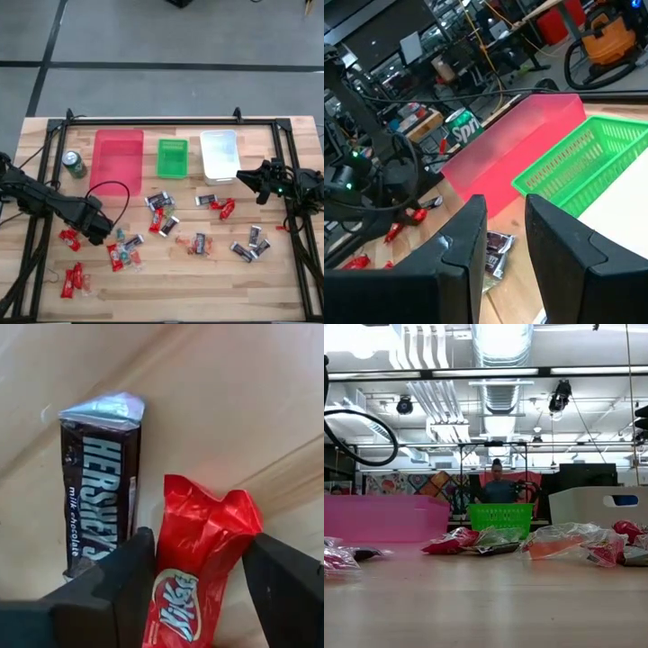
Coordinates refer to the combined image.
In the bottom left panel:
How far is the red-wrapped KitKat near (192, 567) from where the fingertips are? roughly 0.017 metres
